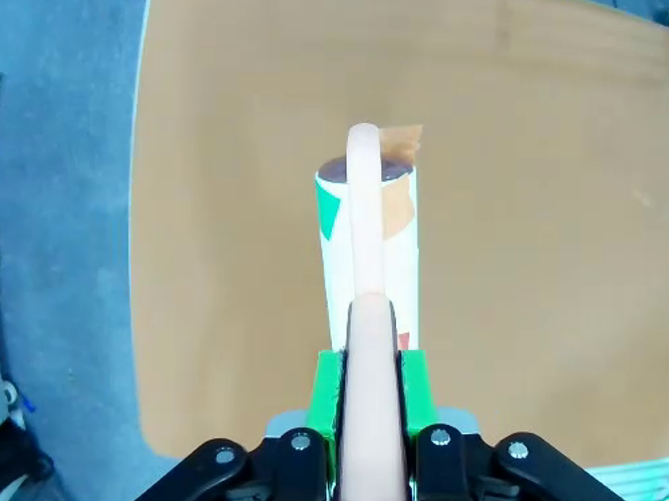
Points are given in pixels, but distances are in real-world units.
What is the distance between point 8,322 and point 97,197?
0.550 metres

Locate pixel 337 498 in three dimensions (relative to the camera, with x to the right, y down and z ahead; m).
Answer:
(0.000, 0.056, 0.100)

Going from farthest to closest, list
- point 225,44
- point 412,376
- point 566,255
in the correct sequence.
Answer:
point 566,255
point 225,44
point 412,376

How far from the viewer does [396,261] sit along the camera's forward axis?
181mm

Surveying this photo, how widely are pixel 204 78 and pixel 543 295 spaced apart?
433 millimetres

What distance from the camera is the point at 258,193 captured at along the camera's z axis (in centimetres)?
48.4

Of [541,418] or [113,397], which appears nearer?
[541,418]

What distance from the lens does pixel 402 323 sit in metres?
0.191

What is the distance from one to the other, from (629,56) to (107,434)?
164.5cm

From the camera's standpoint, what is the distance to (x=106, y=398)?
1360mm

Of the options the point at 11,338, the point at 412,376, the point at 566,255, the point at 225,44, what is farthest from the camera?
the point at 11,338

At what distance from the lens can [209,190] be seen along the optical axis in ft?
1.583

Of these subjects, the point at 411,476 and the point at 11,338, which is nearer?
the point at 411,476

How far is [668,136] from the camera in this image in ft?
1.536

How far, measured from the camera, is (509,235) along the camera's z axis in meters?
0.493

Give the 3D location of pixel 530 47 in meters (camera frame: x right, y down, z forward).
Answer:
(0.203, -0.215, 0.451)

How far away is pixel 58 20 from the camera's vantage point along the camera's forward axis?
3.728 feet

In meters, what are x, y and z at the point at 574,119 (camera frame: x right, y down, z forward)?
(0.257, -0.142, 0.467)

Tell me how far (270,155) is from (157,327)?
0.747 feet

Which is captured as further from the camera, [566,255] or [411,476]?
[566,255]

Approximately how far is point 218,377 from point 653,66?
62.0cm

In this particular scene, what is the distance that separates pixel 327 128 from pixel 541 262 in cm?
27.1

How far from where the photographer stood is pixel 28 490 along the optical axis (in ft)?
4.187
